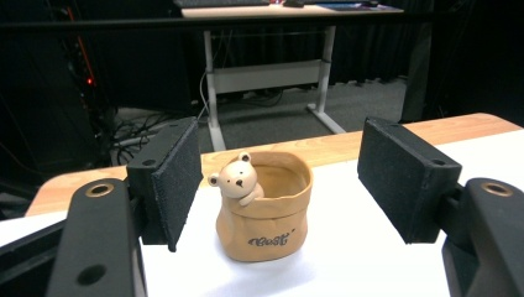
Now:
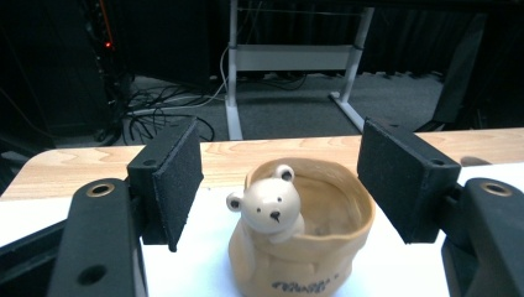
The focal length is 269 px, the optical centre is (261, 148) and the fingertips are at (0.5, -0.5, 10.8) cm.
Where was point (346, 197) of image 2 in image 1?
[297, 175]
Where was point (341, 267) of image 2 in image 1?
[296, 223]
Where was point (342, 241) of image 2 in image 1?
[290, 200]
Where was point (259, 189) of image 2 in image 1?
[228, 169]
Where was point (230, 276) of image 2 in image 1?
[220, 247]
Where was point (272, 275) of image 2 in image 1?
[247, 233]
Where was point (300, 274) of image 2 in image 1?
[266, 229]
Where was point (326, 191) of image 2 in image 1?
[285, 175]
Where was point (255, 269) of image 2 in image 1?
[234, 230]
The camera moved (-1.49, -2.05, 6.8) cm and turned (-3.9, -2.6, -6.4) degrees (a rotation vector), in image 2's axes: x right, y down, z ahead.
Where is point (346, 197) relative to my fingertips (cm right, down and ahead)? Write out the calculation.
In image 1: (297, 175)
Lens distortion: small
With the camera's turn undone = (297, 175) rotated by (3.9, 2.6, 6.4) degrees = (307, 161)
Parallax in x = 307 − 346 = -39 px
Pixels from centre = 307 − 261 = 46 px
Depth = (focal length × move right − pixels from centre × move ahead) ÷ parallax = (269 × (-1.49) − 46 × 6.8) ÷ (-39) = (-400.81 − 312.8) ÷ (-39) = -713.61 ÷ (-39) = 18.3 cm
Right of the camera = (x − centre x) × depth ÷ focal length = (346 − 261) × 18.3 ÷ 269 = 5.8 cm
Down from the camera = (y − centre y) × depth ÷ focal length = (197 − 148) × 18.3 ÷ 269 = 3.3 cm
Offset = (right, down, depth) − fingertips = (5.8, 3.3, 18.3) − (0.5, -0.5, 10.8) = (5.3, 3.8, 7.5) cm
Would closing now pinch that exact spot? no
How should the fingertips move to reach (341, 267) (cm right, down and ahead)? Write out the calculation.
In image 1: (296, 223)
Lens distortion: small
With the camera's turn undone = (296, 223) rotated by (3.9, 2.6, 6.4) degrees = (300, 208)
Parallax in y = 208 − 267 = -59 px
Pixels from centre = 208 − 148 = 60 px
Depth = (focal length × move down − pixels from centre × move ahead) ÷ parallax = (269 × (-2.05) − 60 × 6.8) ÷ (-59) = (-551.45 − 408) ÷ (-59) = -959.45 ÷ (-59) = 16.3 cm
Right of the camera = (x − centre x) × depth ÷ focal length = (341 − 261) × 16.3 ÷ 269 = 4.8 cm
Down from the camera = (y − centre y) × depth ÷ focal length = (267 − 148) × 16.3 ÷ 269 = 7.2 cm
Offset = (right, down, depth) − fingertips = (4.8, 7.2, 16.3) − (0.5, -0.5, 10.8) = (4.3, 7.7, 5.5) cm
Would closing now pinch that exact spot? no
